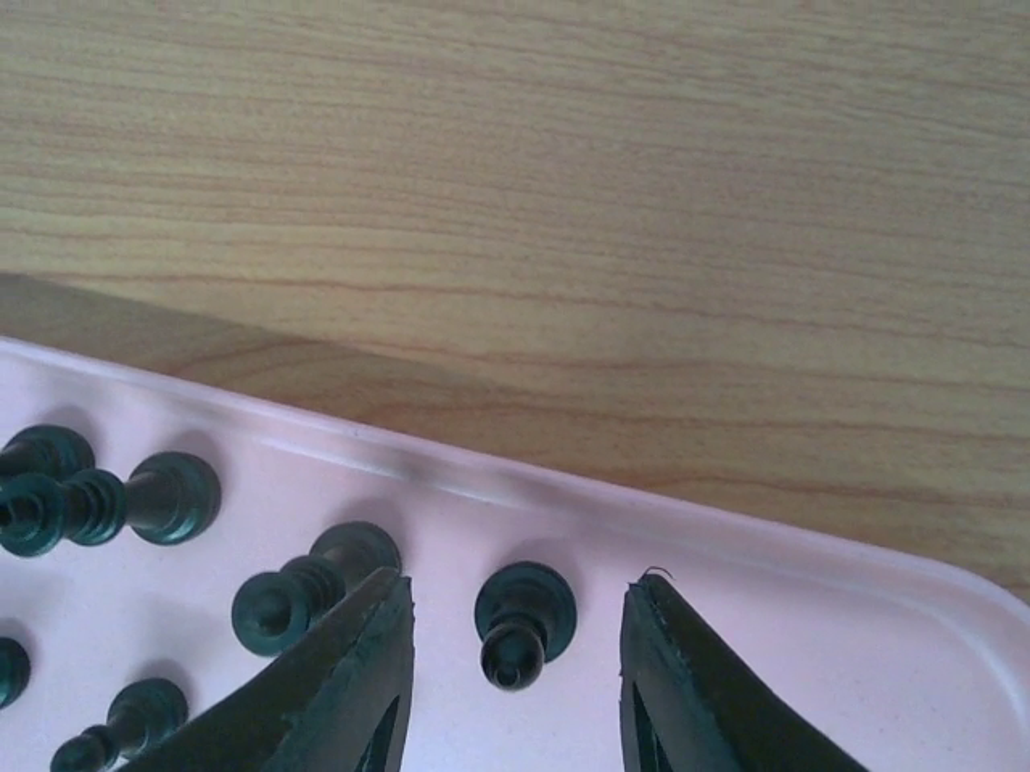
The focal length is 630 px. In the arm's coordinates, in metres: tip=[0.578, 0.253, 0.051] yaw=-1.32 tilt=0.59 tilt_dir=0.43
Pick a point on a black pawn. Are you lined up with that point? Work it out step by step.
Black pawn: at (523, 603)
Going straight down, the gripper lands at: (532, 591)
Offset right in the picture ≈ -0.003 m
Offset up in the picture ≈ -0.002 m
Picture right, in the arm's axes = (cos(yaw), sin(yaw)) = (cos(-1.32), sin(-1.32)) = (0.248, -0.969)
Picture up, in the arm's axes = (-sin(yaw), cos(yaw)) = (0.969, 0.248)
Move = offset right × picture right + offset up × picture up = -0.003 × (0.248, -0.969) + (-0.002) × (0.969, 0.248) = (-0.003, 0.002) m
Goal = tip + move = (0.578, 0.253) + (-0.003, 0.002) = (0.575, 0.255) m
Length of the move = √((-0.003)² + 0.002²) = 0.004 m
Lined up (within 0.02 m)? 0.004 < 0.02, so yes
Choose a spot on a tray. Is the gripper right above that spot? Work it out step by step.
Tray: at (898, 652)
Going straight down, the gripper lands at: (532, 591)
Offset right in the picture ≈ 0.066 m
Offset up in the picture ≈ -0.013 m
Picture right, in the arm's axes = (cos(yaw), sin(yaw)) = (cos(-1.32), sin(-1.32)) = (0.248, -0.969)
Picture up, in the arm's axes = (-sin(yaw), cos(yaw)) = (0.969, 0.248)
Move = offset right × picture right + offset up × picture up = 0.066 × (0.248, -0.969) + (-0.013) × (0.969, 0.248) = (0.004, -0.067) m
Goal = tip + move = (0.578, 0.253) + (0.004, -0.067) = (0.582, 0.186) m
Length of the move = √(0.004² + (-0.067)²) = 0.067 m
Lined up (within 0.02 m)? 0.067 ≥ 0.02, so no
